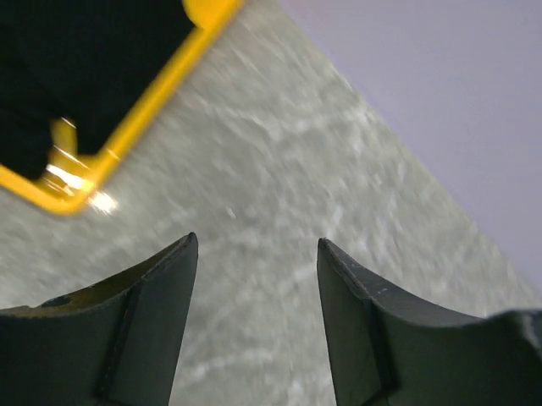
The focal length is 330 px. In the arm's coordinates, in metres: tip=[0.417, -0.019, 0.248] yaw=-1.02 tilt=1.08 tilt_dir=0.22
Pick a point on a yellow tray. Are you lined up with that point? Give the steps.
Yellow tray: at (72, 177)
Where the gripper would land if lowered vertically: (148, 240)
Error right in the image: about -0.073 m
Error up in the image: about 0.057 m
Image right, in the arm's axes = (cos(yaw), sin(yaw)) = (cos(-1.02), sin(-1.02)) = (0.523, -0.852)
Image up, in the arm's axes = (-sin(yaw), cos(yaw)) = (0.852, 0.523)
Move = error right * image right + error up * image up = -0.073 * (0.523, -0.852) + 0.057 * (0.852, 0.523) = (0.010, 0.092) m
Target = tip + move = (0.417, -0.019) + (0.010, 0.092) = (0.427, 0.073) m
Length of the move = sqrt(0.010^2 + 0.092^2) = 0.093 m
Lined up (within 0.02 m)? 0.093 >= 0.02, so no
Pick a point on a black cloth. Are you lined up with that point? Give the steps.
Black cloth: at (80, 59)
Where the gripper would land if lowered vertically: (148, 240)
Error right in the image: about -0.075 m
Error up in the image: about 0.153 m
Image right, in the arm's axes = (cos(yaw), sin(yaw)) = (cos(-1.02), sin(-1.02)) = (0.523, -0.852)
Image up, in the arm's axes = (-sin(yaw), cos(yaw)) = (0.852, 0.523)
Move = error right * image right + error up * image up = -0.075 * (0.523, -0.852) + 0.153 * (0.852, 0.523) = (0.091, 0.144) m
Target = tip + move = (0.417, -0.019) + (0.091, 0.144) = (0.508, 0.125) m
Length of the move = sqrt(0.091^2 + 0.144^2) = 0.170 m
Lined up (within 0.02 m)? 0.170 >= 0.02, so no
